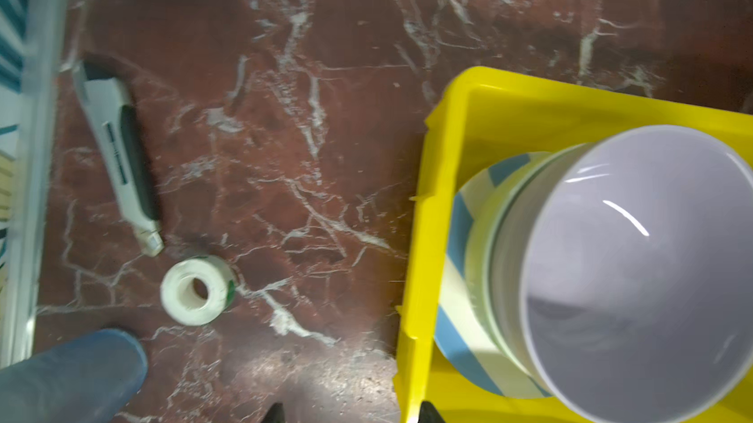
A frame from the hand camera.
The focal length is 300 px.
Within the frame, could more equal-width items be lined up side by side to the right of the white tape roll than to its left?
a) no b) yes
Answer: b
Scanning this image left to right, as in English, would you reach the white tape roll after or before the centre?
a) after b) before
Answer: b
